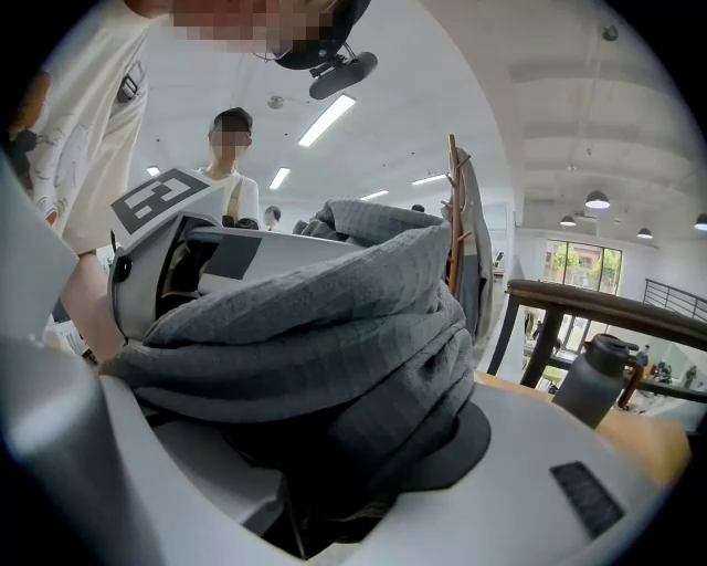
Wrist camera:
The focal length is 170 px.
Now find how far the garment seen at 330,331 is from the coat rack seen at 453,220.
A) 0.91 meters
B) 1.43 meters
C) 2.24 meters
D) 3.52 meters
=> A
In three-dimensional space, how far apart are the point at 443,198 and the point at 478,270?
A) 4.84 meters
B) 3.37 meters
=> A
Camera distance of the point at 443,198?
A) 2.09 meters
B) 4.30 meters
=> B
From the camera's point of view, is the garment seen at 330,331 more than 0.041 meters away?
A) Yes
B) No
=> A
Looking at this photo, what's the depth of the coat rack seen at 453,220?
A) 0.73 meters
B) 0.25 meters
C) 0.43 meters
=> A
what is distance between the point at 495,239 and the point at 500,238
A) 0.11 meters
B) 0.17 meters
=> B
